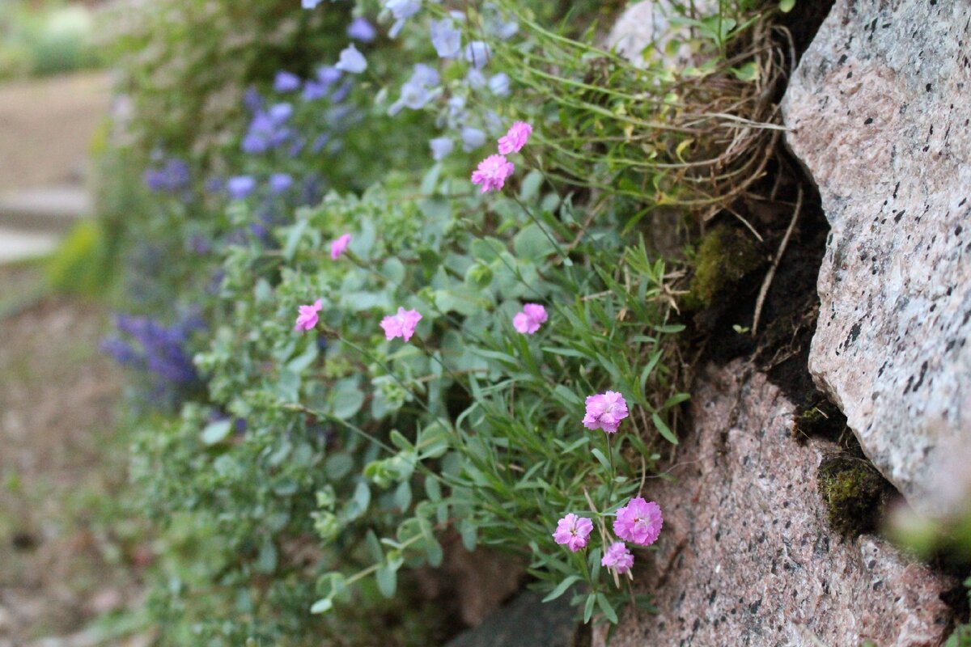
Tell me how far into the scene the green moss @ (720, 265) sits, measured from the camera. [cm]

79.3

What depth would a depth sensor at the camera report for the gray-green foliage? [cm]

87.5

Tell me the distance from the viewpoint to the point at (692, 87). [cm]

83.6

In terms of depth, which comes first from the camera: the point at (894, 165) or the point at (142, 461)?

point at (894, 165)

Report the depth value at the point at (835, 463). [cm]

70.3

